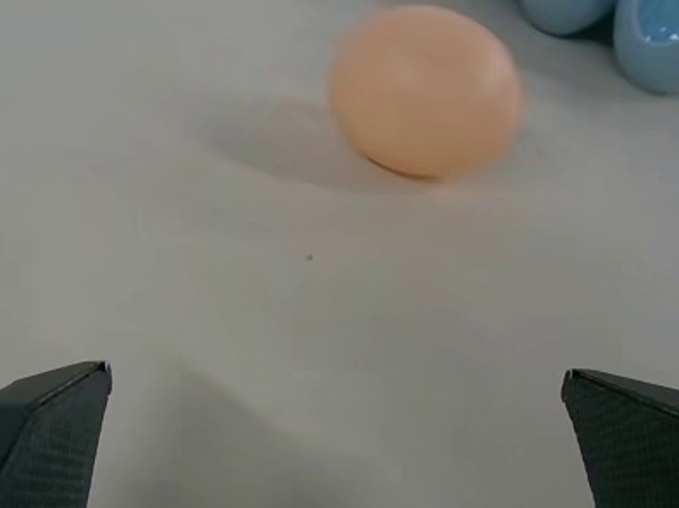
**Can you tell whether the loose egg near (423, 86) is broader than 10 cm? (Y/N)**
N.

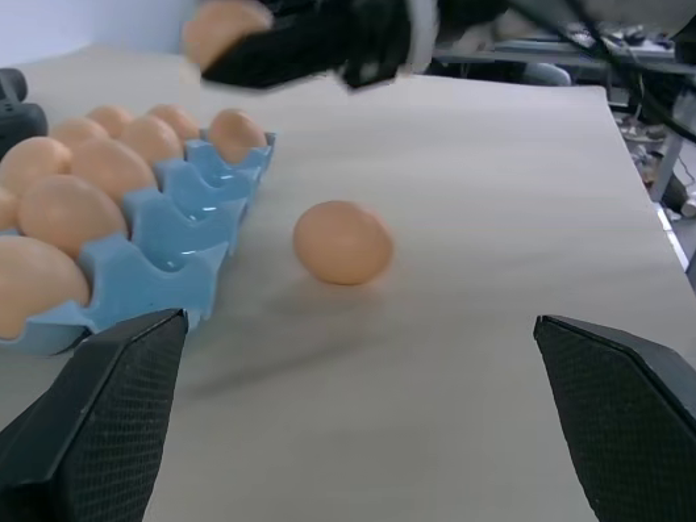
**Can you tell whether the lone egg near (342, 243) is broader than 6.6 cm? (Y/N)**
N.

